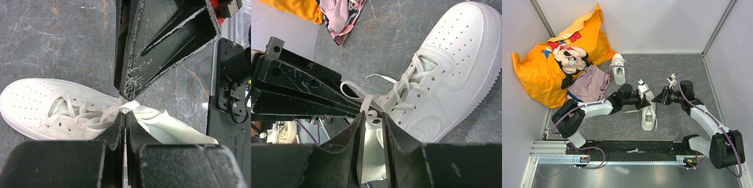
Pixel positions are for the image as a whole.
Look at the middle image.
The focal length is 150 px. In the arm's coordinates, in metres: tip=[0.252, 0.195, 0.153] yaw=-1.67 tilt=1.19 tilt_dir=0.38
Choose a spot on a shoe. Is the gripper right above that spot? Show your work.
Shoe: at (455, 70)
Where the gripper would land: (405, 114)
Error right in the image ≈ 0.046 m
Error up in the image ≈ 0.049 m
Image right, in the arm's axes = (cos(yaw), sin(yaw)) = (cos(-1.67), sin(-1.67)) = (-0.099, -0.995)
Image up, in the arm's axes = (-sin(yaw), cos(yaw)) = (0.995, -0.099)
Move = error right × image right + error up × image up = 0.046 × (-0.099, -0.995) + 0.049 × (0.995, -0.099) = (0.044, -0.051) m
Goal = tip + move = (0.252, 0.195) + (0.044, -0.051) = (0.296, 0.144) m
Distance to move = √(0.044² + (-0.051)²) = 0.067 m
Lined up (within 0.02 m)? 0.067 ≥ 0.02, so no
